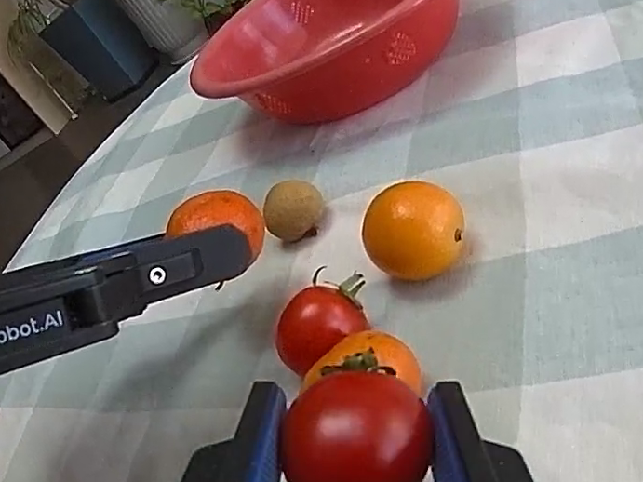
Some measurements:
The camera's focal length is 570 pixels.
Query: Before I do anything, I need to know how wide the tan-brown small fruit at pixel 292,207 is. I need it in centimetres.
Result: 2.7cm
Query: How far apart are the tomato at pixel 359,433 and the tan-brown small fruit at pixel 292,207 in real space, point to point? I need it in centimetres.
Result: 16.4cm
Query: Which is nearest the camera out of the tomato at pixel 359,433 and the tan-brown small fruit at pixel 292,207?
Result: the tomato
